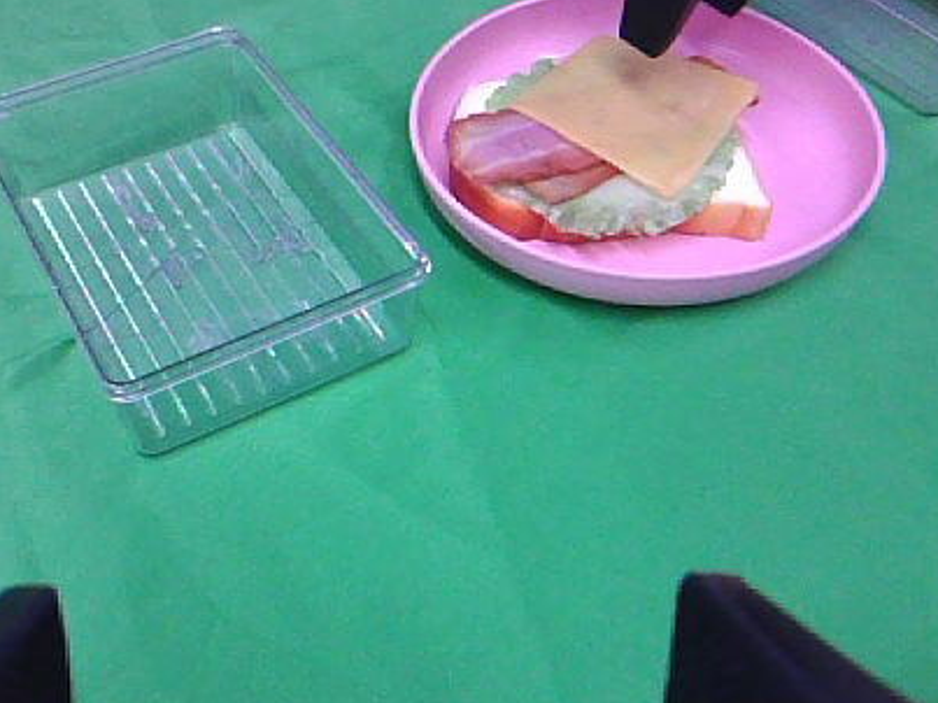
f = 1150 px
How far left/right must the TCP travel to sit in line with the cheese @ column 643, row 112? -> Should be 13.1 cm right.
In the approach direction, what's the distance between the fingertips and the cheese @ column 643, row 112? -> 41.7 cm in the pointing direction.
